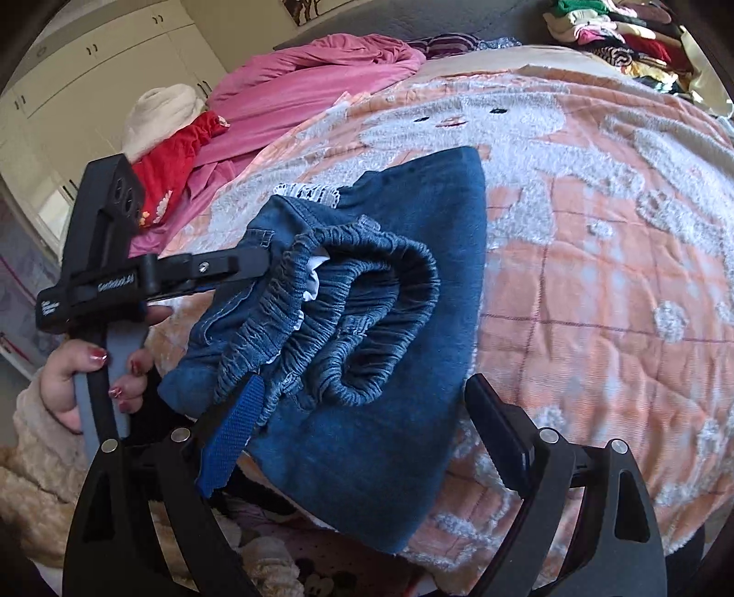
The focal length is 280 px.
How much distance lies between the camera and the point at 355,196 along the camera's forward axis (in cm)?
19.3

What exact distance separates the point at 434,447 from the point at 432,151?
272 mm

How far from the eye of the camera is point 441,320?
0.129 m

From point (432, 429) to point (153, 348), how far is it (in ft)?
1.241

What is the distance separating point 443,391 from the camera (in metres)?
0.116

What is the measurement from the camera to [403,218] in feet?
0.522

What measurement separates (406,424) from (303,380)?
51mm

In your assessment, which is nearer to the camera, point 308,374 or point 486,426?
point 486,426

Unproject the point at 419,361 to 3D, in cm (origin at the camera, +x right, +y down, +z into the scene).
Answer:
(2.5, 2.7, 12.4)

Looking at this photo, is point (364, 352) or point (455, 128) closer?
point (364, 352)

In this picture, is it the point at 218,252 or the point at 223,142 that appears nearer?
the point at 218,252

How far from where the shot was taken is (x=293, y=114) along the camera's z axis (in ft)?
2.106

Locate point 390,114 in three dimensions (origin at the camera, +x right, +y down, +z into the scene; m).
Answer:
(0.044, -0.319, 0.403)

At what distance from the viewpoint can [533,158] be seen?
0.629 feet

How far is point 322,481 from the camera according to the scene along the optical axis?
11.3 centimetres

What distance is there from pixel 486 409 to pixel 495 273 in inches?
3.15

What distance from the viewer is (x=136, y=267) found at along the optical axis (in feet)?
0.333

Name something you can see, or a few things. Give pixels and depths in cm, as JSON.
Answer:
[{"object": "gathered elastic waistband", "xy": [367, 321], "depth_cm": 12.7}, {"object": "pink blanket", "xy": [320, 77], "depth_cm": 64.6}, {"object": "red garment", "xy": [179, 155], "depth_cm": 51.8}, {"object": "pants", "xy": [404, 285], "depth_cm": 13.4}]
